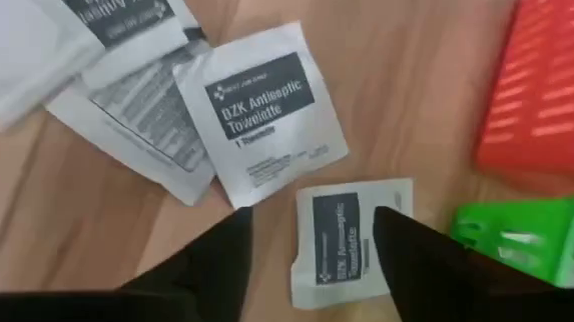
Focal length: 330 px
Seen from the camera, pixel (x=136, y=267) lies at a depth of 11.4 cm.
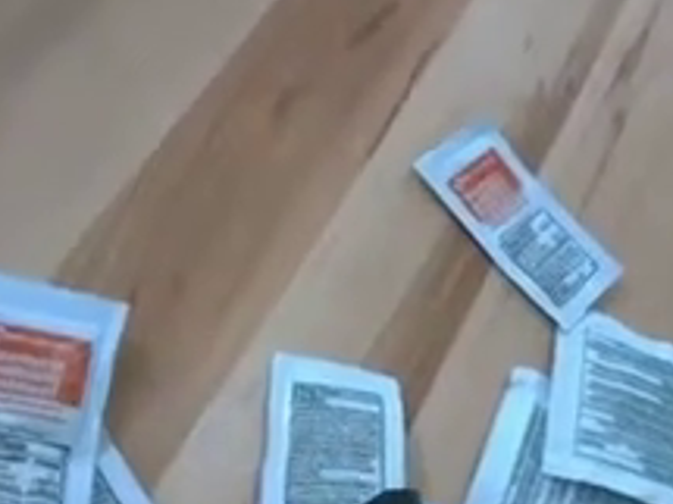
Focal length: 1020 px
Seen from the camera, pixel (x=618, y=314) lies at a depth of 29.1 cm.
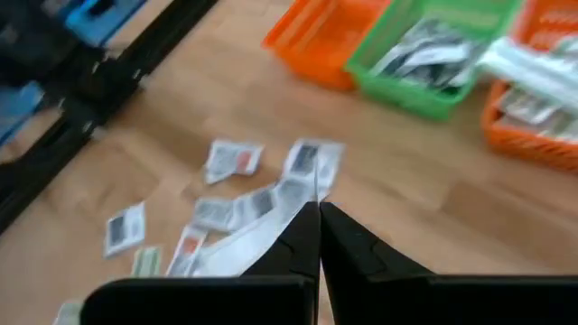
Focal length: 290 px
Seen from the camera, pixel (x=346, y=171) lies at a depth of 29.9 cm.
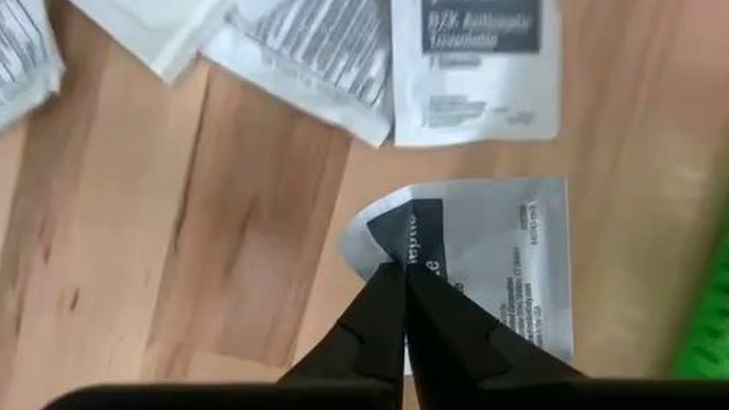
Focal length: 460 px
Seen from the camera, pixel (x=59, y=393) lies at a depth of 13.6 cm.
